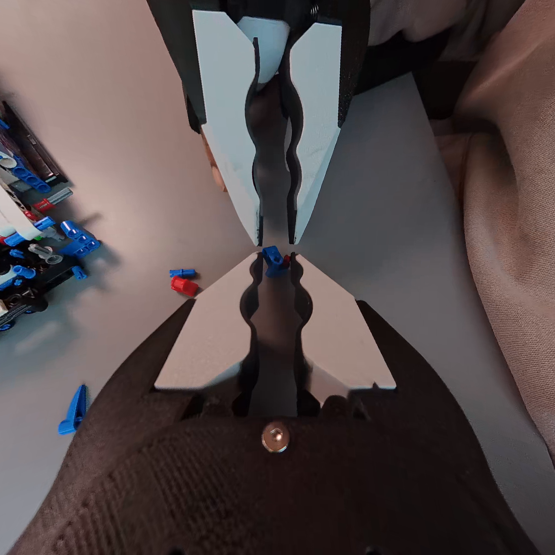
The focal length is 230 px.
Distance (pixel (304, 25), pixel (41, 33)) (mm) = 296
pixel (542, 232) vs pixel (90, 239) nearer = pixel (542, 232)
pixel (204, 449) to pixel (520, 430) dist (mm) = 182
viewer distance to pixel (520, 430) (mm) = 132
pixel (41, 33) camera distance (mm) = 229
Distance (pixel (542, 232), pixel (90, 239)) (mm) = 265
